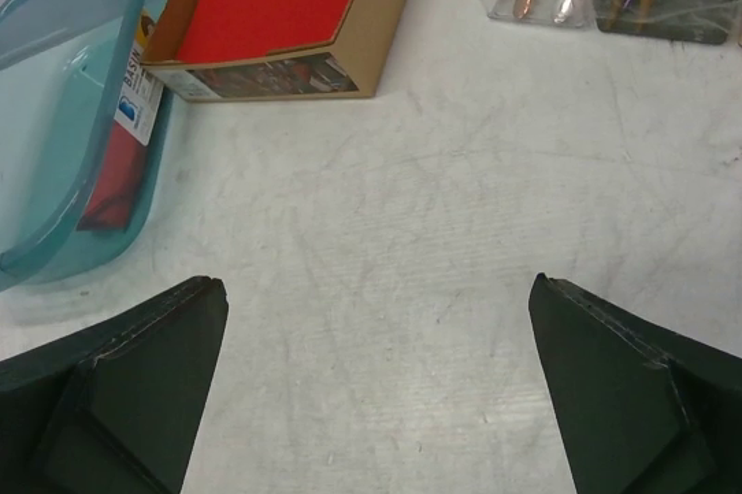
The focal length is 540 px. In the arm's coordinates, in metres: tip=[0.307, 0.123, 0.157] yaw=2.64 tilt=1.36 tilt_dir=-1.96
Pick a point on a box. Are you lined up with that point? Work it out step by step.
Box: at (342, 66)
Spot straight below the gripper: (515, 376)
Offset right in the image: about -0.082 m
Offset up in the image: about 0.203 m
Image right, in the arm's axes = (cos(yaw), sin(yaw)) = (cos(2.64), sin(2.64)) = (-0.877, 0.481)
Image up, in the arm's axes = (-sin(yaw), cos(yaw)) = (-0.481, -0.877)
Move = offset right * image right + offset up * image up = -0.082 * (-0.877, 0.481) + 0.203 * (-0.481, -0.877) = (-0.026, -0.217) m
New position = tip + move = (0.307, 0.123) + (-0.026, -0.217) = (0.281, -0.094) m
Length of the move = sqrt((-0.026)^2 + (-0.217)^2) = 0.219 m
Lined up (within 0.02 m)? 0.219 >= 0.02, so no
